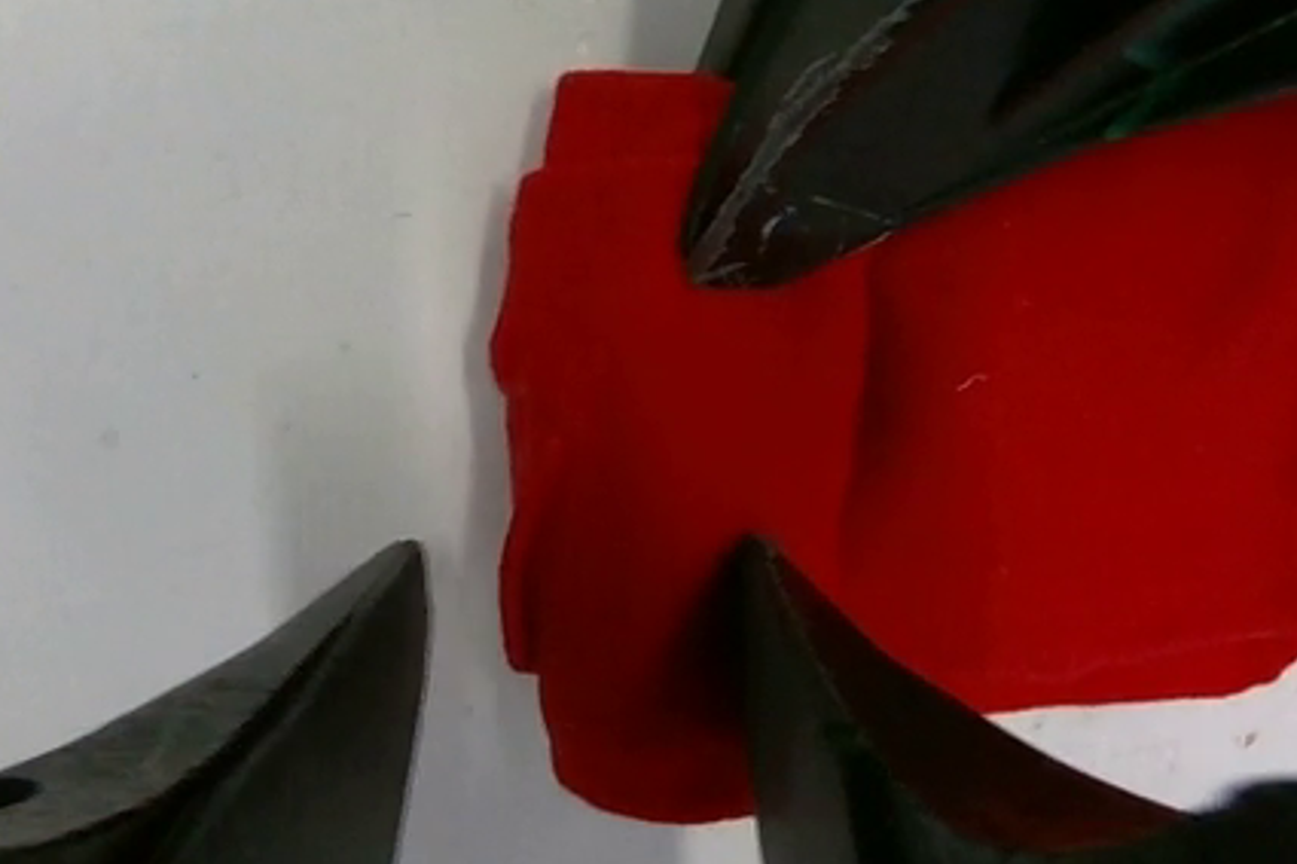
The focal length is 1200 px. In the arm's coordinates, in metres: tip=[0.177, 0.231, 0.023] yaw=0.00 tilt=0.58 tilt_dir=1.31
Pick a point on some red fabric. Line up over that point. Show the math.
Red fabric: at (1094, 438)
Where the gripper would land: (576, 572)
Offset right in the image ≈ 0.071 m
Offset up in the image ≈ 0.012 m
Image right, in the arm's axes = (cos(yaw), sin(yaw)) = (cos(0.00), sin(0.00)) = (1.000, 0.000)
Image up, in the arm's axes = (-sin(yaw), cos(yaw)) = (0.000, 1.000)
Move = offset right × image right + offset up × image up = 0.071 × (1.000, 0.000) + 0.012 × (0.000, 1.000) = (0.071, 0.012) m
Goal = tip + move = (0.177, 0.231) + (0.071, 0.012) = (0.248, 0.243) m
Distance to move = √(0.071² + 0.012²) = 0.072 m
Lined up before the move (within 0.02 m)? 0.072 ≥ 0.02, so no
